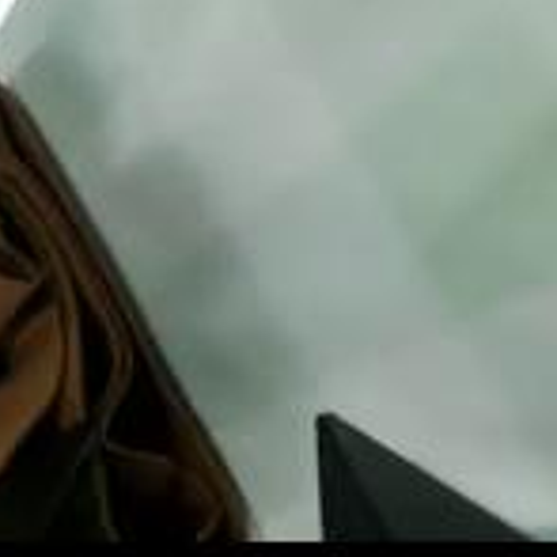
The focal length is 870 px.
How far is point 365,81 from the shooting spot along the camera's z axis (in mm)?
171

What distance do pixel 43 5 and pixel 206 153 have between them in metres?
0.062

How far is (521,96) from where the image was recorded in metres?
0.154

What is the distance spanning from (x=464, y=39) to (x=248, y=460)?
4.84 inches

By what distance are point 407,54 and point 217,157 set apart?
0.055 meters

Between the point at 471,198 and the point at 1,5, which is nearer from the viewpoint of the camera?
the point at 471,198

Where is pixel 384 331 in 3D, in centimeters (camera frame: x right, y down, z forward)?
(2.3, 1.1, 18.9)

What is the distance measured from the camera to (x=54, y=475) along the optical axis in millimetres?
154

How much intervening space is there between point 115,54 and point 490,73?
0.096 meters

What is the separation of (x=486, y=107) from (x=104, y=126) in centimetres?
10.4

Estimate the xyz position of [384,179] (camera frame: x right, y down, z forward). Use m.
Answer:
(0.021, -0.020, 0.178)

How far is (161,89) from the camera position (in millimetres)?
205

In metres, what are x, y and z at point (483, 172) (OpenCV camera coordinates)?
(0.037, -0.019, 0.163)

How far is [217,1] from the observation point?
0.186m

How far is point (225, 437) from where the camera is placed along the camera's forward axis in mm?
233

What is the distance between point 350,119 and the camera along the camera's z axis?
0.579 ft

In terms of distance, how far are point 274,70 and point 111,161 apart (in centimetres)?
6.0

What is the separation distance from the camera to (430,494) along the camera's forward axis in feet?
0.498

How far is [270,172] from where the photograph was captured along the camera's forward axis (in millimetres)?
195

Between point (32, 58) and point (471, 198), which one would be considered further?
point (32, 58)
